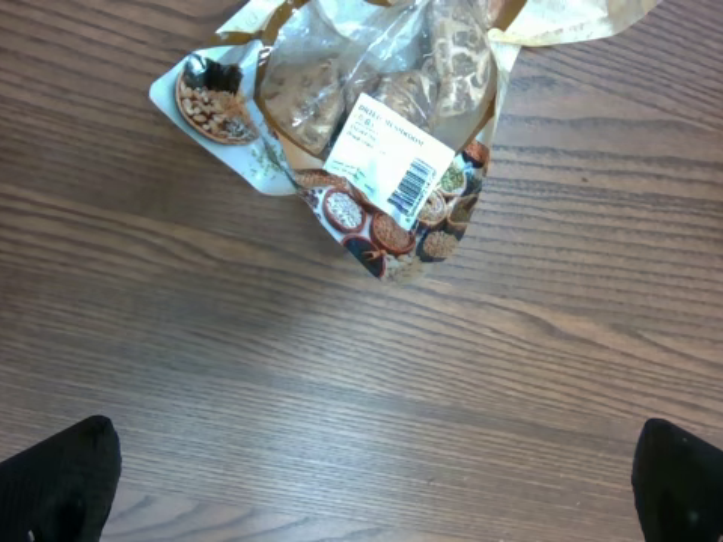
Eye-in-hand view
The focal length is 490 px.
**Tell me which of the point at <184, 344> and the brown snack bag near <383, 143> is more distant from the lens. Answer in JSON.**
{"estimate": "point at <184, 344>"}

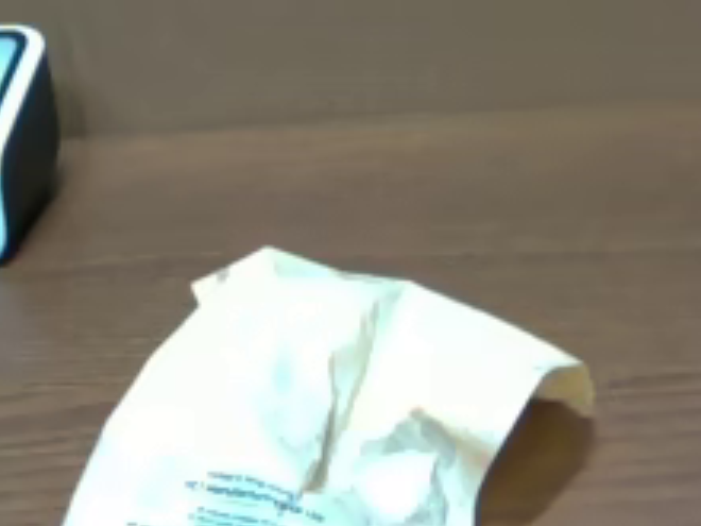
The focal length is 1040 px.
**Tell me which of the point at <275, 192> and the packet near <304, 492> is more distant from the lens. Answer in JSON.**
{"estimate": "point at <275, 192>"}

